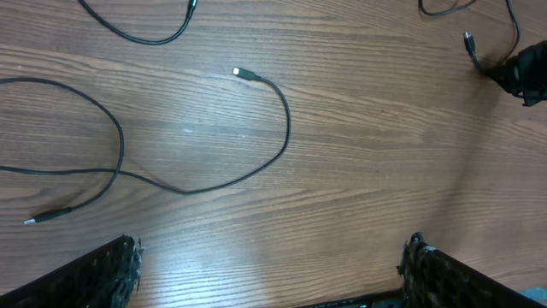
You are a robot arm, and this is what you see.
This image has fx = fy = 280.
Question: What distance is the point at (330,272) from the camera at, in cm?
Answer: 49.2 cm

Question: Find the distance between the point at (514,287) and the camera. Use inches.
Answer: 27.5 in

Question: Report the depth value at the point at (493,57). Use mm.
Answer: 595 mm

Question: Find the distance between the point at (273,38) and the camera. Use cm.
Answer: 41.6 cm

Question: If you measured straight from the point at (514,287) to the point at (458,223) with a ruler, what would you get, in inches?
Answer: 11.7 in

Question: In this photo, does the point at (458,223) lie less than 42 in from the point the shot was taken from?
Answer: yes

